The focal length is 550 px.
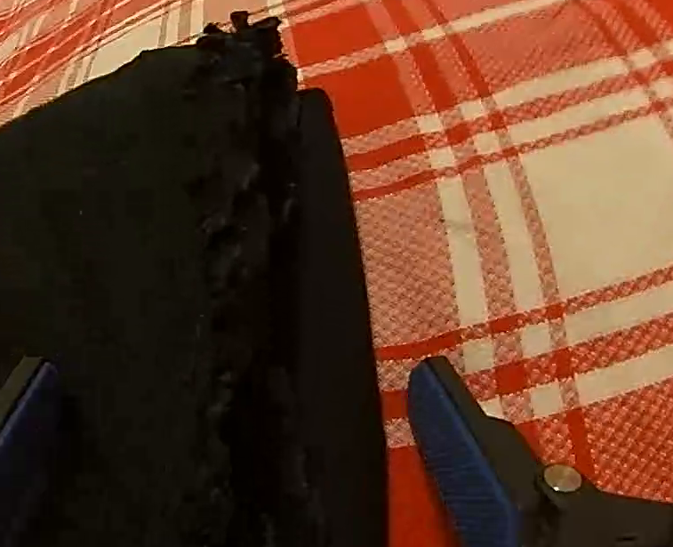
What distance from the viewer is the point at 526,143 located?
5.65 inches

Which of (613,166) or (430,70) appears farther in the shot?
(430,70)

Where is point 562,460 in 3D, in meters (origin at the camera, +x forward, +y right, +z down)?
(0.106, 0.050, 0.040)

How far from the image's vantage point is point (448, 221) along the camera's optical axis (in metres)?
0.140

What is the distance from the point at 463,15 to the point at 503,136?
0.205 feet

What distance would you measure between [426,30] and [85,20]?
27.0 cm

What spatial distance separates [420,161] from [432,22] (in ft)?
0.218

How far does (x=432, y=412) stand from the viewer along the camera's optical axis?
10.7cm

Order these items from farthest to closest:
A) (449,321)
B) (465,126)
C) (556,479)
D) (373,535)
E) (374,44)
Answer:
(374,44) → (465,126) → (449,321) → (373,535) → (556,479)

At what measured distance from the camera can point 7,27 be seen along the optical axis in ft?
1.419

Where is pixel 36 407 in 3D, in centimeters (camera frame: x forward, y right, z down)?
(9.9, -6.0, 2.9)

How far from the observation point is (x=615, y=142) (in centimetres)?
13.4

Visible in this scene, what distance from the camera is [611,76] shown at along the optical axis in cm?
14.4

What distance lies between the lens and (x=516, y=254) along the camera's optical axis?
0.130m

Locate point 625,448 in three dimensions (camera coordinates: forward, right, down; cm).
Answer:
(10.2, 6.3, 3.8)

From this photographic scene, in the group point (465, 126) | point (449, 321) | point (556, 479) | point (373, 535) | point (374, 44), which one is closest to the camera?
point (556, 479)

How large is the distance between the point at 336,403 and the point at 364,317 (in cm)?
2.4

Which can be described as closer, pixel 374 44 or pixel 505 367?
pixel 505 367

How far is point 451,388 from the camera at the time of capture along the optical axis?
0.344ft

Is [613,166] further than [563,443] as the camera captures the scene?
Yes

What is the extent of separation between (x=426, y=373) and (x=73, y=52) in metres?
0.301

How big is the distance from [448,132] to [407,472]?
9.3 centimetres

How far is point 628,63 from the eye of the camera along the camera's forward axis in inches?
5.68
